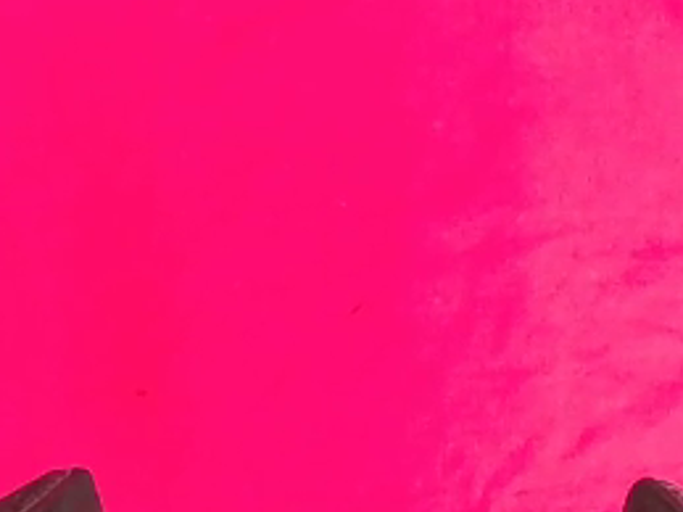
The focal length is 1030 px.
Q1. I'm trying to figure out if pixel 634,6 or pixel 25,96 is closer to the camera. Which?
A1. pixel 25,96

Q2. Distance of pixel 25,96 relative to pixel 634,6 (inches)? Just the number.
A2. 8

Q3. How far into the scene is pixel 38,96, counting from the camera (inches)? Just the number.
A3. 13

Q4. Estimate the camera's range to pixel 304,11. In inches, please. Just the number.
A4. 13

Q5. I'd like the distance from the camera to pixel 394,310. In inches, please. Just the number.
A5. 14

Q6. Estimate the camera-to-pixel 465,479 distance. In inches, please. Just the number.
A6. 14

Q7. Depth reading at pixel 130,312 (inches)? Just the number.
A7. 13

